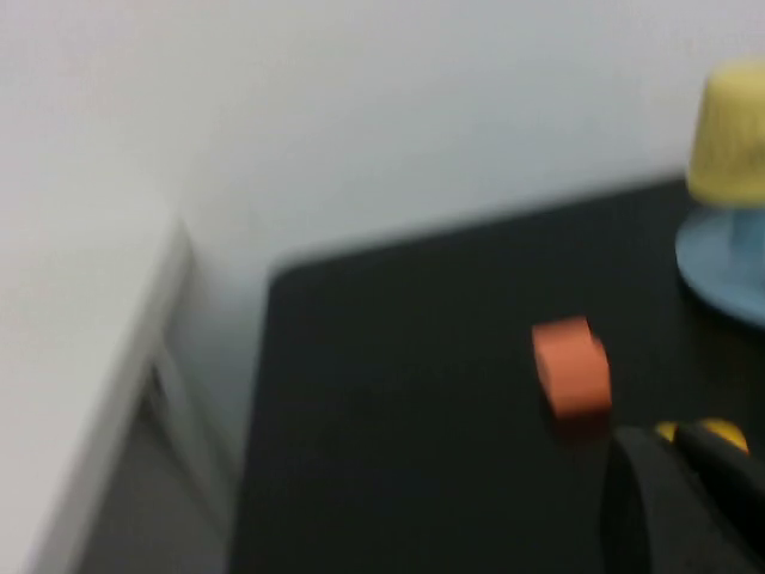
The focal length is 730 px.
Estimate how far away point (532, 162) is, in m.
0.71
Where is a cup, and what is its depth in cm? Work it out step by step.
Location: (732, 133)
Endpoints: (726, 65), (726, 206)
Size in the image = 206 - 65 = 141 px
Real size ~ 9.5 cm
Distance = focal length * real size / size in the image = 730 * 9.5 / 141 = 49.2 cm
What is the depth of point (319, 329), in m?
0.60
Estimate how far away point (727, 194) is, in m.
0.51
